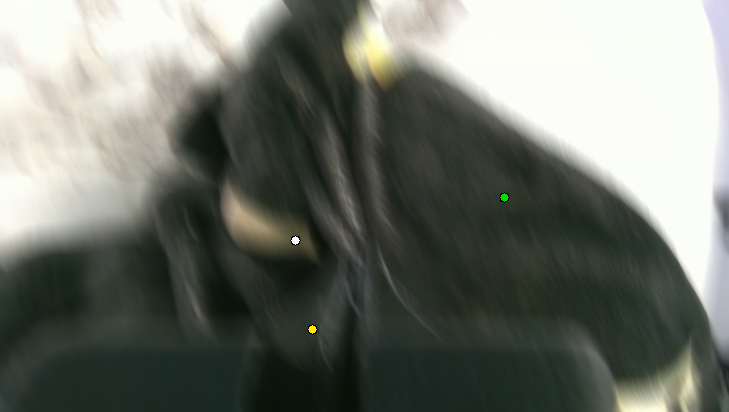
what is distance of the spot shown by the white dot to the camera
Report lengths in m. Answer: about 0.155 metres
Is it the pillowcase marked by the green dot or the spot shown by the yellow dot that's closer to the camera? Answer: the spot shown by the yellow dot
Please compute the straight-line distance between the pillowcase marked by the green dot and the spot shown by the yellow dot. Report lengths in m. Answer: about 0.109 metres
